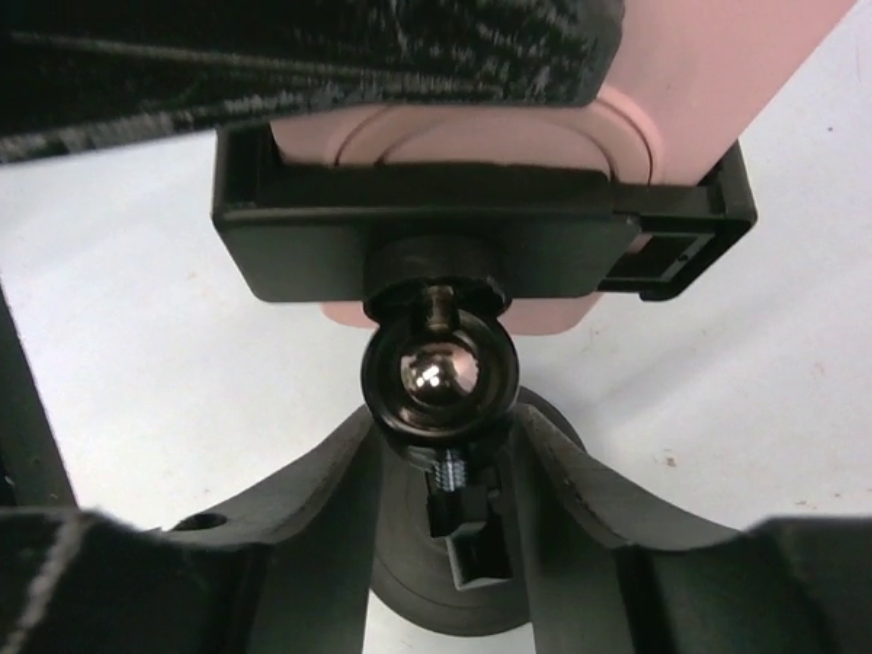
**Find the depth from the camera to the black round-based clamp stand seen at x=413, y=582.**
24.7 centimeters.

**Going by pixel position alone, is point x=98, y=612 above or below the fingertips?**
In the photo, point x=98, y=612 is below the fingertips.

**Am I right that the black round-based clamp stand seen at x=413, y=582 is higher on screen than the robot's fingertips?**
No.

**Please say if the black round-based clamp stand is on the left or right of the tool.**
Should be left.

